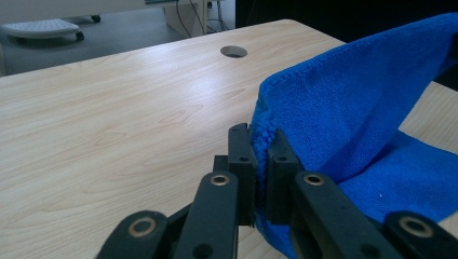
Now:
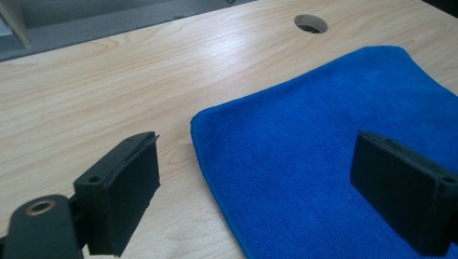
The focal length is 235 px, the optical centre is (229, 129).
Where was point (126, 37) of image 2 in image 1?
[79, 64]
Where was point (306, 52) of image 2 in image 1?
[225, 70]
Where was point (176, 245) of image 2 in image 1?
[91, 196]
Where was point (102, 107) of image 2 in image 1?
[49, 110]
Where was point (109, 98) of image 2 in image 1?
[57, 104]
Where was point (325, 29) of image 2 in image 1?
[245, 55]
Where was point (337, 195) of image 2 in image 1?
hidden
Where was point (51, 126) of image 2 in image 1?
[3, 124]
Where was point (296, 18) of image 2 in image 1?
[223, 48]
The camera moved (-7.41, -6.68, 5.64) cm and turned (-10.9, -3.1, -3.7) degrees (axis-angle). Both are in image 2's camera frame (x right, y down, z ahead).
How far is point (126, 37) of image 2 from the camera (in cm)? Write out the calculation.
Same point in image 1: (79, 64)
Lens distortion: small
With the camera's turn undone = (79, 64) rotated by (10.9, 3.1, 3.7) degrees = (92, 6)
Disparity in x = 92 − 126 = -34 px
Pixels from centre = 92 − 229 = -137 px
Depth = (focal length × move right − pixels from centre × move ahead) / disparity = (235 × (-7.41) − (-137) × 5.64) / (-34) = (-1741.35 − (-772.68)) / (-34) = -968.67 / (-34) = 28.5 cm
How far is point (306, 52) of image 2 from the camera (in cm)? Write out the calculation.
Same point in image 1: (225, 70)
Lens distortion: small
With the camera's turn undone = (225, 70) rotated by (10.9, 3.1, 3.7) degrees = (244, 20)
Disparity in x = 244 − 306 = -62 px
Pixels from centre = 244 − 229 = 15 px
Depth = (focal length × move right − pixels from centre × move ahead) / disparity = (235 × (-7.41) − 15 × 5.64) / (-62) = (-1741.35 − 84.6) / (-62) = -1825.95 / (-62) = 29.5 cm
